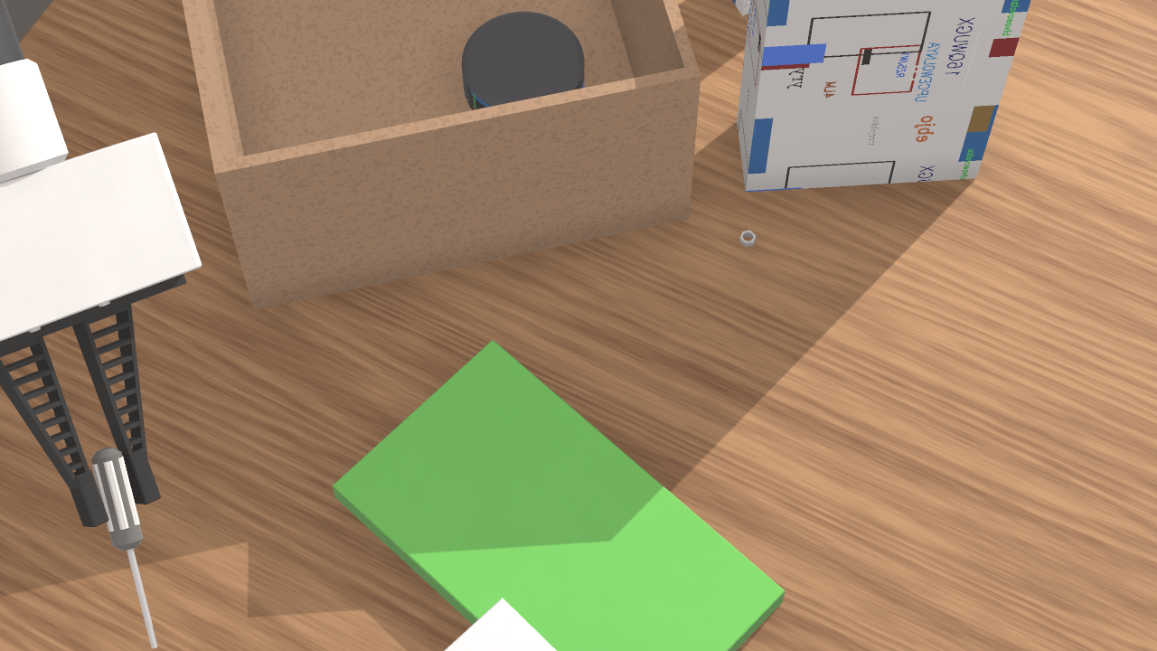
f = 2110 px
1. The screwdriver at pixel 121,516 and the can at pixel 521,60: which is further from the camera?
the can
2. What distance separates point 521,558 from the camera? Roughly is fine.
1.3 meters
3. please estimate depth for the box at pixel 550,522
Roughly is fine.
1.3 meters
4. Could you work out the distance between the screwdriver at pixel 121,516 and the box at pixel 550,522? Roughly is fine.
0.4 meters
